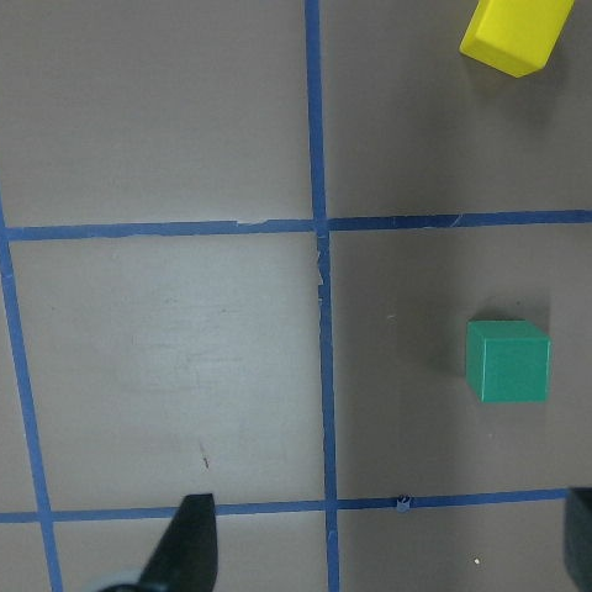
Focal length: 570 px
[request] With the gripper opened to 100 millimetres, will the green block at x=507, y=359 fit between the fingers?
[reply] yep
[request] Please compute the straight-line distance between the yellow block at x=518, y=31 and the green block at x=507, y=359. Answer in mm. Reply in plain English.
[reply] approx 219 millimetres
